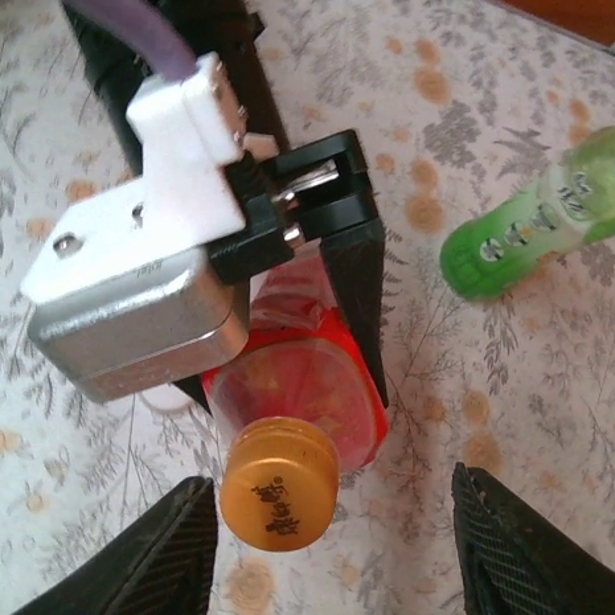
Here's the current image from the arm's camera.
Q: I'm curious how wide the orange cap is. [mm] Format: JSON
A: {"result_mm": 28}
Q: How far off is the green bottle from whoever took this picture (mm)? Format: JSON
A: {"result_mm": 297}
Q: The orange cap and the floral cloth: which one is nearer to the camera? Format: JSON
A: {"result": "orange cap"}
